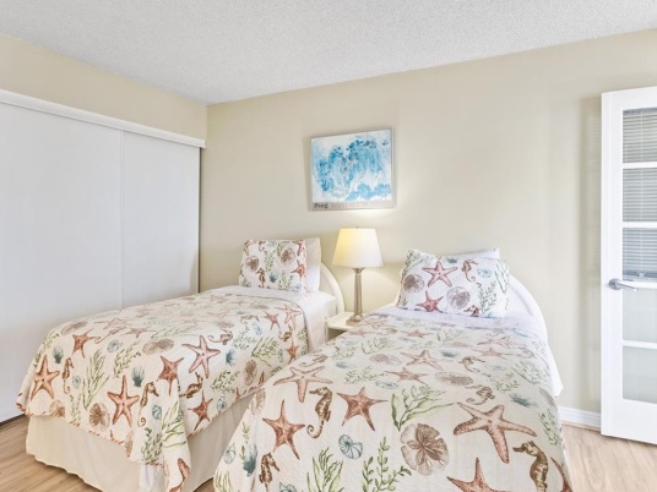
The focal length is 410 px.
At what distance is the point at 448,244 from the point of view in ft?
10.5

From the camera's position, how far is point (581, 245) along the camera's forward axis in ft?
9.49

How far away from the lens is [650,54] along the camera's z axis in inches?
107

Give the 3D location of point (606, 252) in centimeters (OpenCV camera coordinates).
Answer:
(169, 3, 277)

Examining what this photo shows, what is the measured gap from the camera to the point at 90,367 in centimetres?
190

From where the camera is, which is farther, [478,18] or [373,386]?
[478,18]

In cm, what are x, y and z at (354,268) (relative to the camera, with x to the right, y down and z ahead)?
(18, 17, 315)

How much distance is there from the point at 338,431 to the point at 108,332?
134 cm

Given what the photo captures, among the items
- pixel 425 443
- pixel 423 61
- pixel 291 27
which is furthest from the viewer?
pixel 423 61

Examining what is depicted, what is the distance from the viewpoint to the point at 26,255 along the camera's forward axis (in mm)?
2543

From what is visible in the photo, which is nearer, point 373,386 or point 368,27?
point 373,386

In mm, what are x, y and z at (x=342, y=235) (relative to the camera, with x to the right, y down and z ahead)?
(87, -86, 3199)

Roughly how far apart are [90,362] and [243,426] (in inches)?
37.0

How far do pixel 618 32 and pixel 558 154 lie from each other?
2.60 ft

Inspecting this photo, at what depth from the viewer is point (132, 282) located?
11.0 ft

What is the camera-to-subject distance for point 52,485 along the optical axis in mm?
1930

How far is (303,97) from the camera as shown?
365 cm

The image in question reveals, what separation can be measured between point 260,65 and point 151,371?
2.34 meters

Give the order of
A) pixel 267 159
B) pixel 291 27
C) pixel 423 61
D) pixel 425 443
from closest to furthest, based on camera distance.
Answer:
pixel 425 443, pixel 291 27, pixel 423 61, pixel 267 159

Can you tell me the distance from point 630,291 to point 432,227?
124 centimetres

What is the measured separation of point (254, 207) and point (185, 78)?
1286 mm

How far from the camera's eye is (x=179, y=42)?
2.59 meters

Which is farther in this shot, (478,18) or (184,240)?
(184,240)
